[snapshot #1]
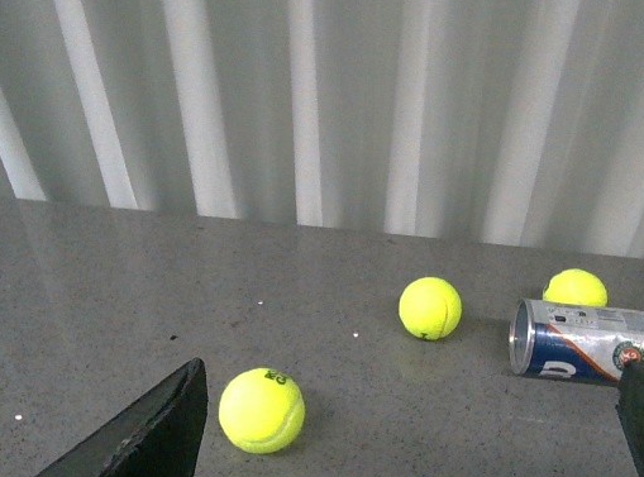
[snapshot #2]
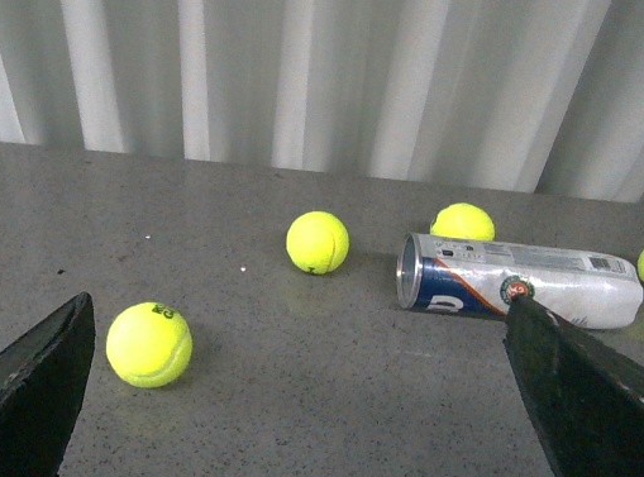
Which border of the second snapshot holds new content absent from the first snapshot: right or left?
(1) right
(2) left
1
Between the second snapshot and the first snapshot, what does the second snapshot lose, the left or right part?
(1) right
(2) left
2
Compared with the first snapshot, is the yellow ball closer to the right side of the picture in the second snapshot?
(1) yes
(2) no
2
